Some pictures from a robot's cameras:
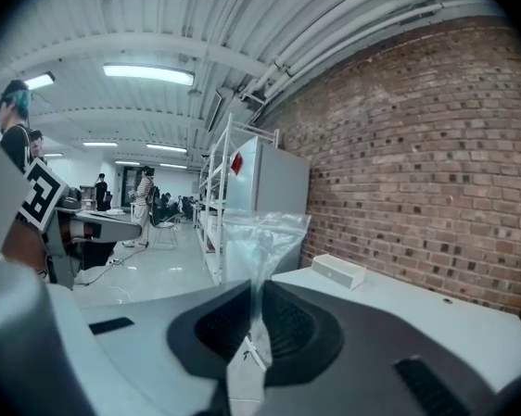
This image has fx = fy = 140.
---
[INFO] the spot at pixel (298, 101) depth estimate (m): 1.40
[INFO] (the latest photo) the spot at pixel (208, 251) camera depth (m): 2.21
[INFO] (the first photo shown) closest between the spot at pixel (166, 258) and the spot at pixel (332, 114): spot at pixel (332, 114)
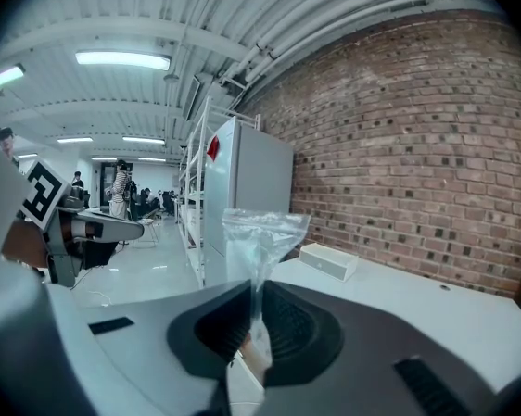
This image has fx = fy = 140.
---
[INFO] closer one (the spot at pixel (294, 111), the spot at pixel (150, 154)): spot at pixel (294, 111)
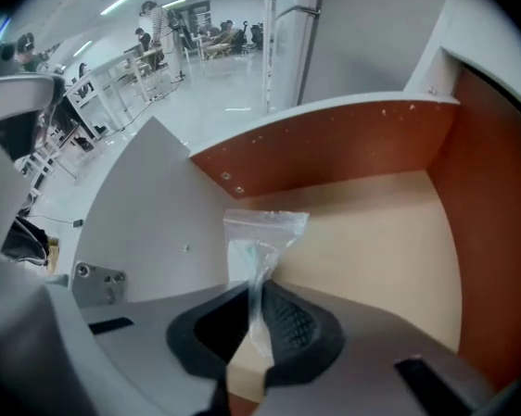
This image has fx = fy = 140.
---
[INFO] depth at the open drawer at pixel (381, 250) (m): 0.11
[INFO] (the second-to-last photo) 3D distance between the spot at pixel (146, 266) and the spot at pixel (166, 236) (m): 1.44
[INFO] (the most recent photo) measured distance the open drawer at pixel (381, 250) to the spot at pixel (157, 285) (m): 0.21
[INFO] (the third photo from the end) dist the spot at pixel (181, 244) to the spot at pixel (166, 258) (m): 0.80
